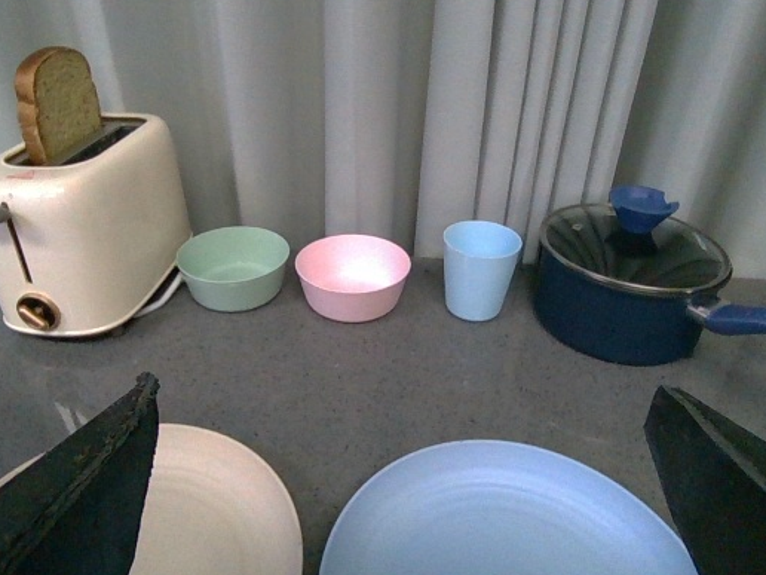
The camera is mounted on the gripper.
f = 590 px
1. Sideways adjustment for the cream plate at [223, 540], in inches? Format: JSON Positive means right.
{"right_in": -3.4}
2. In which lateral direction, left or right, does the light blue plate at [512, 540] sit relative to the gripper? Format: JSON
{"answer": "right"}
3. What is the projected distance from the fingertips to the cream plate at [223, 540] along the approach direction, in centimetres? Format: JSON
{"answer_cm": 15.9}
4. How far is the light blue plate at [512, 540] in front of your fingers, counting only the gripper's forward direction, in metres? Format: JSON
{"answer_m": 0.165}
